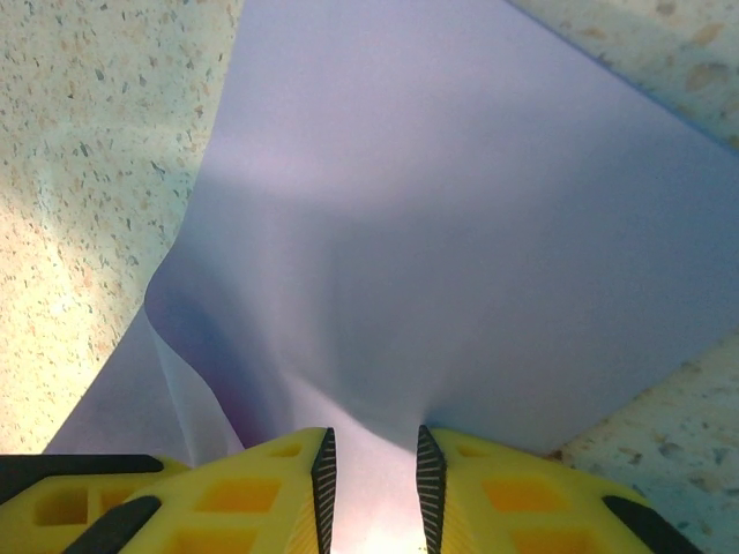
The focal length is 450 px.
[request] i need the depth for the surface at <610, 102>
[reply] It's about 60 millimetres away.
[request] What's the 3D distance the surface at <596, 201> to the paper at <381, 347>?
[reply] Around 50 millimetres, point to point.
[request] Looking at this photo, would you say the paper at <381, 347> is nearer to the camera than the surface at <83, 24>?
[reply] yes
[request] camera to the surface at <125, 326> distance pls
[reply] Approximately 157 millimetres.
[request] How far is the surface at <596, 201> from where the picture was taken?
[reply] 64 millimetres or so.
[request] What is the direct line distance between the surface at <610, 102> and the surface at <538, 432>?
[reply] 54 millimetres or so.
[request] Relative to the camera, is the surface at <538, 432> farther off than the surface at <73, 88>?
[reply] no
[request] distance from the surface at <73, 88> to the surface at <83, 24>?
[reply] ~20 millimetres
